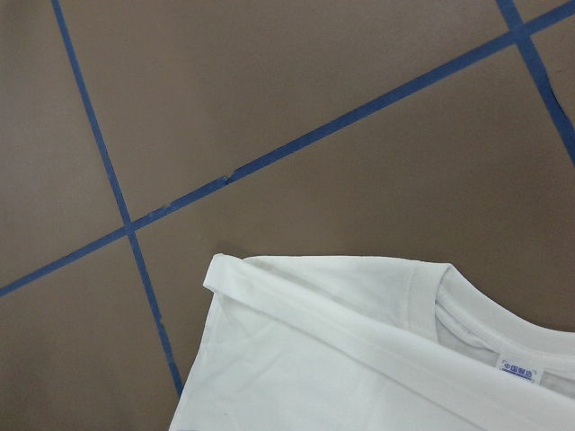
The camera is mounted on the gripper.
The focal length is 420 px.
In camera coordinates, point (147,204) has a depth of 42.9 centimeters.
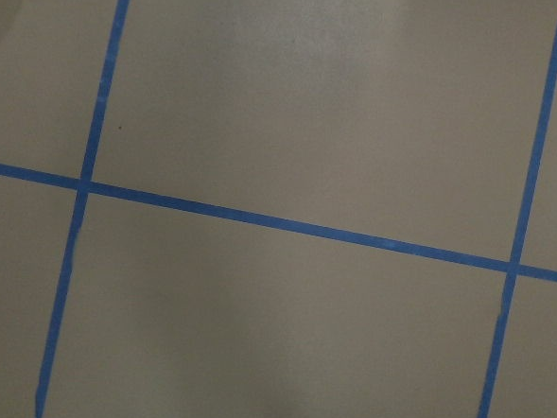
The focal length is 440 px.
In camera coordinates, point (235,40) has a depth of 39.2 centimeters.
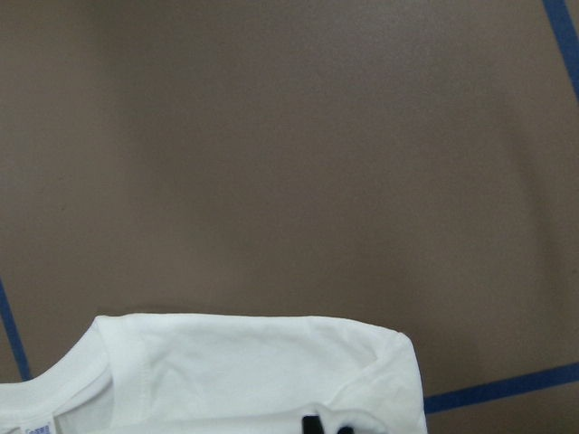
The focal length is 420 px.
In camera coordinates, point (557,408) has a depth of 22.7 centimeters.
